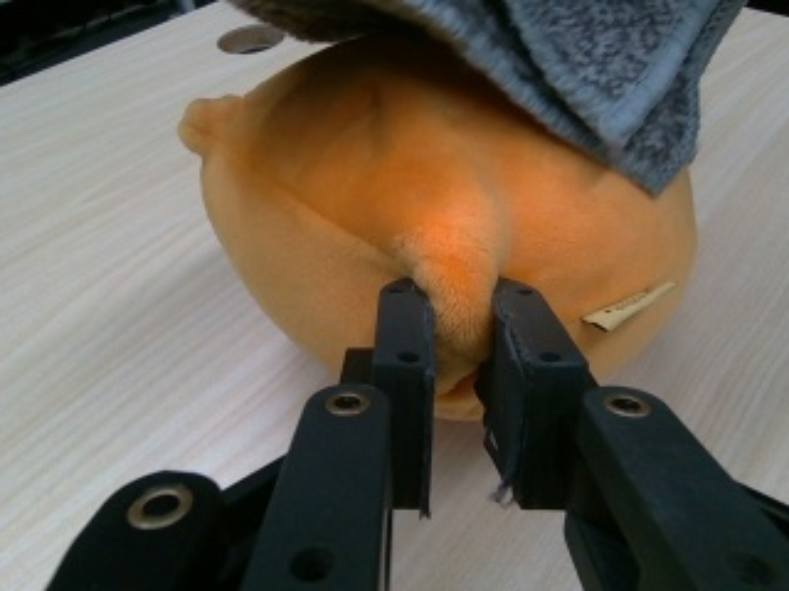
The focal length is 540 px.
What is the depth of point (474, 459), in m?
0.17
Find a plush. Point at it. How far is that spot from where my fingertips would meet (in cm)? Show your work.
Where the fingertips would meet: pixel (455, 331), depth ≈ 11.4 cm
Plush: pixel (385, 176), depth ≈ 12.5 cm
Ahead = object depth − fingertip depth = 12.5 − 11.4 = 1.1 cm
Right of the fingertips ≈ -1.5 cm
Down from the fingertips ≈ -3.5 cm
Distance = √(ahead² + right² + down²) = √(1.1² + (-1.5)² + (-3.5)²) = 4.0 cm
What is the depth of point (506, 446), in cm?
8.5
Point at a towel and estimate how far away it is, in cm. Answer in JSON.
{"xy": [595, 62], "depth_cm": 11.6}
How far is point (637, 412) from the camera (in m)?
0.07
